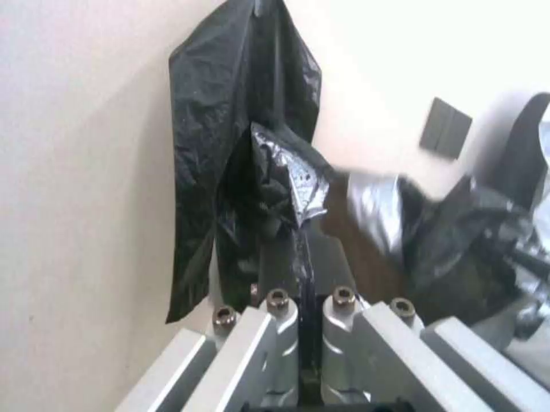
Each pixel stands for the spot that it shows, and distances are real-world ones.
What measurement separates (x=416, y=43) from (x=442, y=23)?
4.2 cm

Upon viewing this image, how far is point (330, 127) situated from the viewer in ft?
1.254

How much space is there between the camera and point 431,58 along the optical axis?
0.397m

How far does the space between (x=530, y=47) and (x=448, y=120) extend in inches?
6.44

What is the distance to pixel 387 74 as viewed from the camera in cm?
38.2

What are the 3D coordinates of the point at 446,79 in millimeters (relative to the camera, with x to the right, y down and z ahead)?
(260, -147, 423)

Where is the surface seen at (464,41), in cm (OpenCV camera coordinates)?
(27.8, -18.5, 40.8)

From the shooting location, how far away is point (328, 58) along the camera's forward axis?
1.124ft

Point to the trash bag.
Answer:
(286,189)

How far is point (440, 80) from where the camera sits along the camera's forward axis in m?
0.419

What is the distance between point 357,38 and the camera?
0.347 metres

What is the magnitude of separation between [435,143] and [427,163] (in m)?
0.028

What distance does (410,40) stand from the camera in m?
0.375

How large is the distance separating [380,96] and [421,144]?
11.8 cm

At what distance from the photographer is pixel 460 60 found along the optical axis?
419 mm
